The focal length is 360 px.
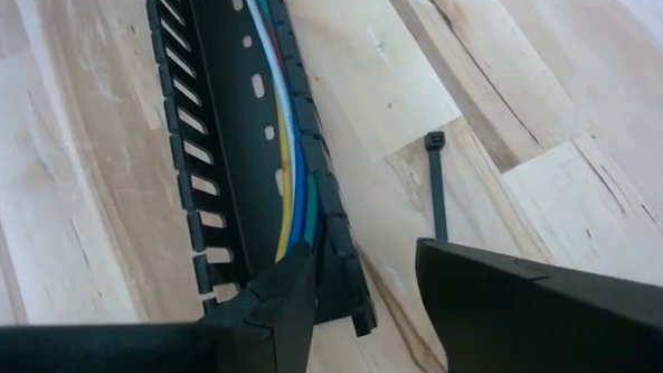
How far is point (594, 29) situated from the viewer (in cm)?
16.3

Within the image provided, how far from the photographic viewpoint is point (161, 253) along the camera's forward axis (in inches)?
6.55

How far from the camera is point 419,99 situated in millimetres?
166

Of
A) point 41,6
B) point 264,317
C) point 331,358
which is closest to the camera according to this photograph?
point 264,317

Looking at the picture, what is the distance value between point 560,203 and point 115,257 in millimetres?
200

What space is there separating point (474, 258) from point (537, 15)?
0.15 meters

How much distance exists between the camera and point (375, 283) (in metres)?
0.15

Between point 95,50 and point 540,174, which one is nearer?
point 540,174

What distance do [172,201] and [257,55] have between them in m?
0.08

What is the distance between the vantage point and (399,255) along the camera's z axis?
154 mm

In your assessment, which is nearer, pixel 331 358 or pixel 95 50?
pixel 331 358

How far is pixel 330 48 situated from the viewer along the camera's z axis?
0.580 ft

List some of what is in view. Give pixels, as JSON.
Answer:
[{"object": "loose zip tie", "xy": [436, 183]}]

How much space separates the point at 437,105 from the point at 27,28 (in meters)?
0.23

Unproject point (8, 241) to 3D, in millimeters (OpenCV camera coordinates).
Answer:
(-159, 27, 177)

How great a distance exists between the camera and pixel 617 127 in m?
0.15

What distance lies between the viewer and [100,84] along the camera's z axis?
188mm

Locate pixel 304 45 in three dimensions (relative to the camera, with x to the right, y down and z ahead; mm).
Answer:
(-13, -69, 179)
